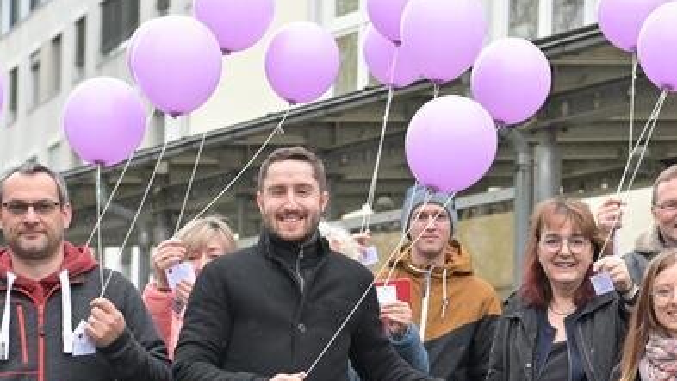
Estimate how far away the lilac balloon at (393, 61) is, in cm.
902.3
